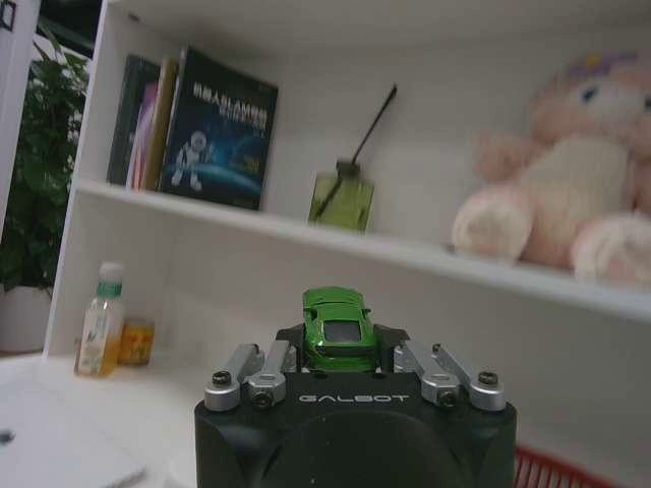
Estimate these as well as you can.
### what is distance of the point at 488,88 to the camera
22.3 in

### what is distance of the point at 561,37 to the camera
20.4 in

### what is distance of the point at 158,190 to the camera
26.5 in

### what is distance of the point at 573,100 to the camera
17.1 in

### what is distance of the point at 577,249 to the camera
13.6 in

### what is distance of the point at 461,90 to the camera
23.1 in

